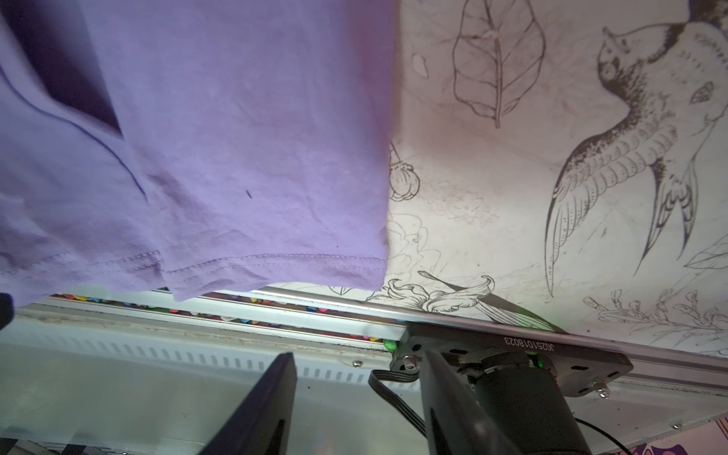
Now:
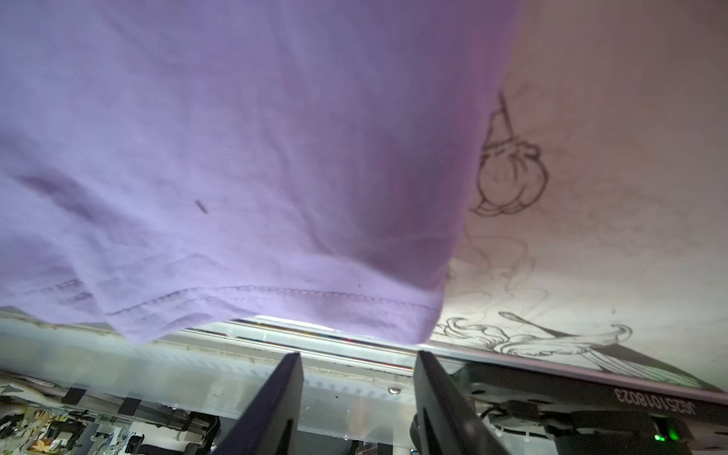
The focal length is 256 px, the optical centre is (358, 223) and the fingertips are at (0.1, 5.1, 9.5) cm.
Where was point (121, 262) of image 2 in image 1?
[187, 233]
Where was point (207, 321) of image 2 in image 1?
[230, 286]
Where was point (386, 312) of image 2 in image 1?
[354, 266]
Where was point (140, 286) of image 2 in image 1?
[194, 251]
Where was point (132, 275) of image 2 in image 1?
[191, 243]
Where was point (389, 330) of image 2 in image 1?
[357, 279]
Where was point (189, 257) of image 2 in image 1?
[229, 232]
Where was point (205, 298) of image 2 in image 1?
[232, 266]
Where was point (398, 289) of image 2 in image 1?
[361, 246]
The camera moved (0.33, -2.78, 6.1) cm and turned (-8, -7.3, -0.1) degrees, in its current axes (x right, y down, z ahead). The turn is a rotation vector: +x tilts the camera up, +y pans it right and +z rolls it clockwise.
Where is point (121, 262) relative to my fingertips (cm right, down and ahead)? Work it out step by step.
Same point in image 1: (187, 233)
Lens distortion: small
Corrected for the turn = (187, 233) rotated by (8, 7.3, 0.1) degrees = (230, 197)
Parallax in x = 230 - 121 = 109 px
Pixels from centre = 230 - 358 = -128 px
Depth = (focal length * move right - pixels from centre * move ahead) / parallax = (256 * 0.33 - (-128) * 6.1) / 109 = (84.48 - (-780.8)) / 109 = 865.28 / 109 = 7.9 cm
Right of the camera = (x - centre x) * depth / focal length = (121 - 358) * 7.9 / 256 = -7.3 cm
Down from the camera = (y - centre y) * depth / focal length = (262 - 223) * 7.9 / 256 = 1.2 cm
From the fingertips = (right, down, depth) - fingertips = (-7.3, 1.2, 7.9) - (0.1, 5.1, 9.5) = (-7.4, -3.9, -1.6) cm
Would closing now pinch that exact spot? no
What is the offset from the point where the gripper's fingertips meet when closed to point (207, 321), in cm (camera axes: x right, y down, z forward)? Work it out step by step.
Same point in image 1: (230, 286)
Lens distortion: small
Corrected for the turn = (230, 286) rotated by (8, 7.3, 0.1) degrees = (271, 247)
Parallax in y = 247 - 321 = -74 px
Pixels from centre = 247 - 223 = 24 px
Depth = (focal length * move down - pixels from centre * move ahead) / parallax = (256 * (-2.78) - 24 * 6.1) / (-74) = (-711.68 - 146.4) / (-74) = -858.08 / (-74) = 11.6 cm
Right of the camera ~ -6.8 cm
Down from the camera ~ 4.2 cm
From the fingertips = (right, down, depth) - fingertips = (-6.8, 4.2, 11.6) - (0.1, 5.1, 9.5) = (-6.9, -0.9, 2.1) cm
Would closing now pinch that exact spot? no
